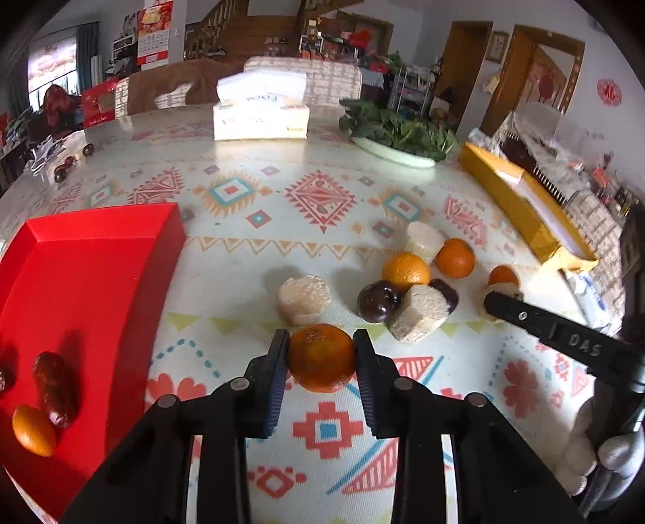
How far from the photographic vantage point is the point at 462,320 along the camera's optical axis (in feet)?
0.570

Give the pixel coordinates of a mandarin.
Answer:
[321, 358]

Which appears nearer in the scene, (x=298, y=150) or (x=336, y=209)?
(x=336, y=209)

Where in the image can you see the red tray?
[81,290]

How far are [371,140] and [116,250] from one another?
354 millimetres

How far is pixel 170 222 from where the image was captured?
0.149 metres

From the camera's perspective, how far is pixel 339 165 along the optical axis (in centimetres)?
30.3

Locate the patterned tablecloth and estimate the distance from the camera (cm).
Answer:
(250, 250), 18.6 cm

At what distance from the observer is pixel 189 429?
61 millimetres

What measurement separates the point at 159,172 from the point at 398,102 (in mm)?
3996

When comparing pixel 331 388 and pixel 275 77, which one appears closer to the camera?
pixel 331 388

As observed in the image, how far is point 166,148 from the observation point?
0.293 m

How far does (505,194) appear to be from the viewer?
31.6 centimetres

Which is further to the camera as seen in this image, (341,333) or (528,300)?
(528,300)

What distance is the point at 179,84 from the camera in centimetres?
55.1

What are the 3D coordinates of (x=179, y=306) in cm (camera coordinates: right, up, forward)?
(-9.5, -2.3, 14.6)

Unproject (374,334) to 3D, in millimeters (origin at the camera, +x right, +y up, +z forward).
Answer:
(34, -41, 156)

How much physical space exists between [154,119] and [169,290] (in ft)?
1.707

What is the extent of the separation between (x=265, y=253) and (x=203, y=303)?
61mm

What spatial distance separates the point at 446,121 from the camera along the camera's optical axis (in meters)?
2.632
